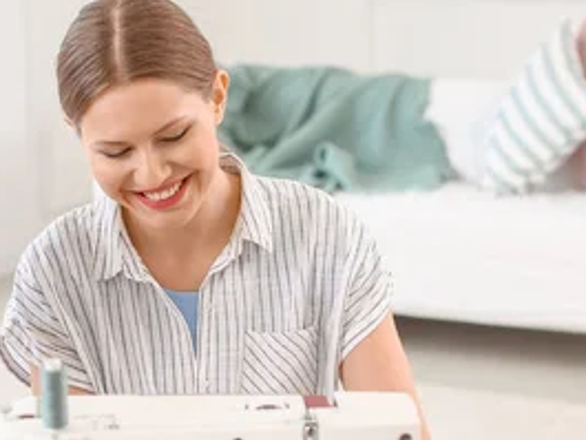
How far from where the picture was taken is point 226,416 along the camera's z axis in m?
1.68

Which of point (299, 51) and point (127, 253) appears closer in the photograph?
point (127, 253)

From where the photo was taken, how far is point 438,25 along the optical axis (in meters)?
6.28

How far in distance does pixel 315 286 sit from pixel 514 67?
13.4ft

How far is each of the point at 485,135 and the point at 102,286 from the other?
308 centimetres

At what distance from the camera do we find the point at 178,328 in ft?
7.04

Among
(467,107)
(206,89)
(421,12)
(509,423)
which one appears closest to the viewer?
(206,89)

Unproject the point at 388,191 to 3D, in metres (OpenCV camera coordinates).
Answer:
(0.26, -0.08, 5.08)

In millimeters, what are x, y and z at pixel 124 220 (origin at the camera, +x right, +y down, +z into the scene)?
(-194, 0, 2139)

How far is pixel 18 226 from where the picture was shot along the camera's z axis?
5.89 m

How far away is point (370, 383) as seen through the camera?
84.2 inches

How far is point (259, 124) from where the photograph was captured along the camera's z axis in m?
5.37

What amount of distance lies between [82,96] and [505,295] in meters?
3.03

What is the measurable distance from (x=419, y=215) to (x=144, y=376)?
2816 mm

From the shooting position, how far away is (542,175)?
195 inches

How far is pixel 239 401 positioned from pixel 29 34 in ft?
14.0

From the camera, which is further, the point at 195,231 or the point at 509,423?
the point at 509,423

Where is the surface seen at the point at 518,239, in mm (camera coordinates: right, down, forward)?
(578, 52, 4814)

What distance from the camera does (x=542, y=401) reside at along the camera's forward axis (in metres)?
4.56

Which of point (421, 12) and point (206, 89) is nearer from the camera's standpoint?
point (206, 89)

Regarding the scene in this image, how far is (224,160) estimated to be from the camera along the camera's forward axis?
224cm

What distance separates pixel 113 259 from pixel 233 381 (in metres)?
0.20

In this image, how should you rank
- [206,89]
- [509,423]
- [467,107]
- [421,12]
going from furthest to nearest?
[421,12] > [467,107] > [509,423] > [206,89]
